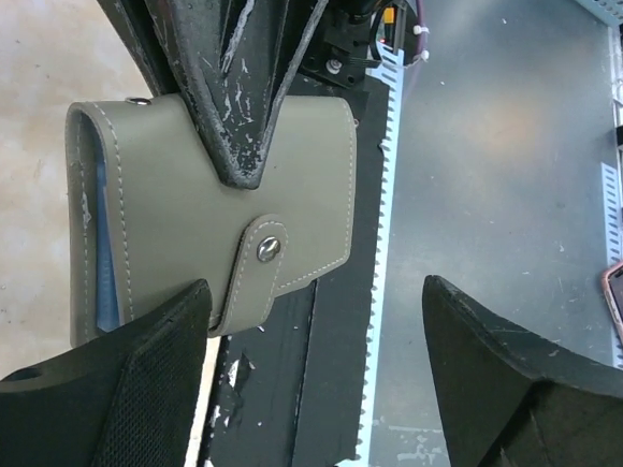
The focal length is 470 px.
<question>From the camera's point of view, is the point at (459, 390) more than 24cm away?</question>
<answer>no</answer>
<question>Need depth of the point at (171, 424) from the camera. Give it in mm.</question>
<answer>Somewhere near 108mm.</answer>
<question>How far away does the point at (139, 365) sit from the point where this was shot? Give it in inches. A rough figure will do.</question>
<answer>The point at (139, 365) sits about 3in away.</answer>
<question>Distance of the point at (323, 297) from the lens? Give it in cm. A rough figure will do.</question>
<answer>Close to 36cm.</answer>
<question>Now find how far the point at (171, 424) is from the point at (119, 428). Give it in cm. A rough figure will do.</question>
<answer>roughly 3cm</answer>
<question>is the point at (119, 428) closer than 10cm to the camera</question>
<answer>yes</answer>
